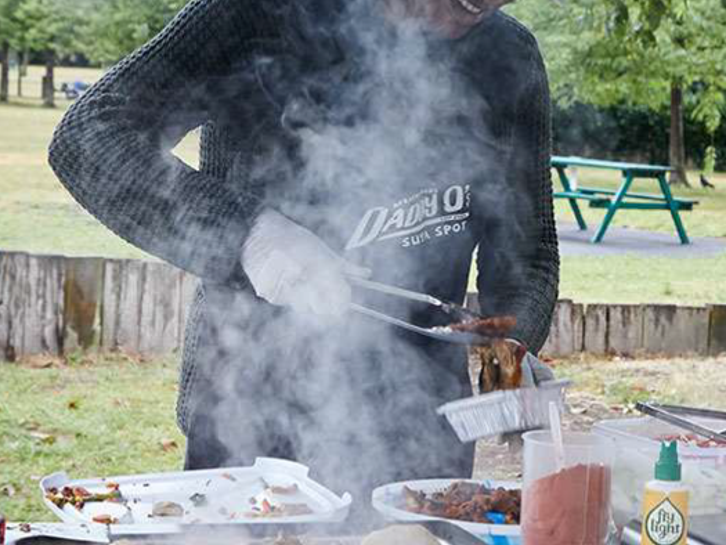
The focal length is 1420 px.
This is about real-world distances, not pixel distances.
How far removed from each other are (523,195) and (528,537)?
38.0 inches

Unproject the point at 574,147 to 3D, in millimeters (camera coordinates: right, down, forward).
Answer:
(3797, -2249, 25240)

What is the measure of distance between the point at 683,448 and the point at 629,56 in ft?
50.9

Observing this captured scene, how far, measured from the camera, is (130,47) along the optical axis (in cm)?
1380

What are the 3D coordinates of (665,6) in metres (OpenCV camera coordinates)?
(1.68, -1.48, 7.77)

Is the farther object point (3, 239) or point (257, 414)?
point (3, 239)

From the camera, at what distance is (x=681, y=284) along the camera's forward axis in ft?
39.5

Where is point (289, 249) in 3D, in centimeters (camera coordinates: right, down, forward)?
(-11, -3, 210)

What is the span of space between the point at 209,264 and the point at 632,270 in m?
10.7

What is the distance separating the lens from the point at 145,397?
7388mm

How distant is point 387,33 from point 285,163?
0.29m

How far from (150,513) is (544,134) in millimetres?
1067

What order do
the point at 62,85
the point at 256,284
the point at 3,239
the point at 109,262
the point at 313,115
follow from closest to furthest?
the point at 256,284 < the point at 313,115 < the point at 109,262 < the point at 3,239 < the point at 62,85

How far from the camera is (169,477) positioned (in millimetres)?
2326

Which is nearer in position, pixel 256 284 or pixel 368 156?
pixel 256 284

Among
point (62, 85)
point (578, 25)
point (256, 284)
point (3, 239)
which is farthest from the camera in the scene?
point (62, 85)

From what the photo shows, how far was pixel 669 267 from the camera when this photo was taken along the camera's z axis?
12897 mm

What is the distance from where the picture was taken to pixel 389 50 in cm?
252

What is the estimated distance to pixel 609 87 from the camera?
18.7 m

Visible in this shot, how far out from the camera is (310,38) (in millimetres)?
2495

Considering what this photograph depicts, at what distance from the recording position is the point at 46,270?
756cm

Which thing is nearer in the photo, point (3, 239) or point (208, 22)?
point (208, 22)

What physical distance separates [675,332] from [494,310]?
6.17 m
